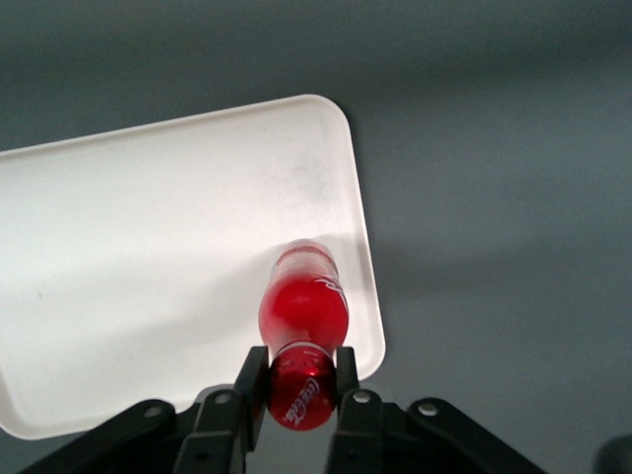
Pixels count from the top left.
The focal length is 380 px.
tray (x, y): (x=148, y=287)
